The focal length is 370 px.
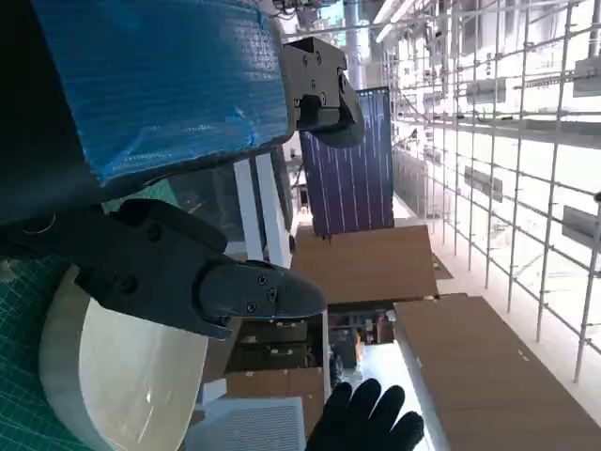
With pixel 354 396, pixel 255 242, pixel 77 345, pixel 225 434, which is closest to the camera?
pixel 77 345

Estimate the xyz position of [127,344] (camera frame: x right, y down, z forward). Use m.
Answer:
(-0.180, 0.122, 0.384)

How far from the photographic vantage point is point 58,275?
0.298 m

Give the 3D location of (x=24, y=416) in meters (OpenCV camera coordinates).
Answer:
(-0.186, 0.128, 0.248)

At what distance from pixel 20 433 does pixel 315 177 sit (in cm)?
139.0

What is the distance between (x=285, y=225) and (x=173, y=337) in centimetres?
115.4

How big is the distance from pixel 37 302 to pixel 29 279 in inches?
0.73

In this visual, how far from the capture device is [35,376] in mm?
261

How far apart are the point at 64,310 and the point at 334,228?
1.401 metres

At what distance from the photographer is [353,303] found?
11.478 feet

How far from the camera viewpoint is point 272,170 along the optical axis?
1358 mm

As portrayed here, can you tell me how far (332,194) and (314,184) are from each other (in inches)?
3.61

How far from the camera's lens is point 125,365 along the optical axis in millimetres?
376

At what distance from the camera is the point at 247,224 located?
4.660ft

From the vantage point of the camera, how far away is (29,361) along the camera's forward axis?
25.8cm

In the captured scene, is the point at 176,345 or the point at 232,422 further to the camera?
the point at 232,422

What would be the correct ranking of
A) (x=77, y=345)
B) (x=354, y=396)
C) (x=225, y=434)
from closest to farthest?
(x=77, y=345) → (x=354, y=396) → (x=225, y=434)

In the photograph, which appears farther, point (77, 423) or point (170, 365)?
point (170, 365)

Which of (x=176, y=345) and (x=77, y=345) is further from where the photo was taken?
(x=176, y=345)

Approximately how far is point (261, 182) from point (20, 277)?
1121 mm

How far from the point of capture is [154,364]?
43.2 centimetres

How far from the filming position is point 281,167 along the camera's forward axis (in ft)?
4.984

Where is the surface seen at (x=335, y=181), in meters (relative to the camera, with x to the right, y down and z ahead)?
(0.154, -0.194, 1.555)
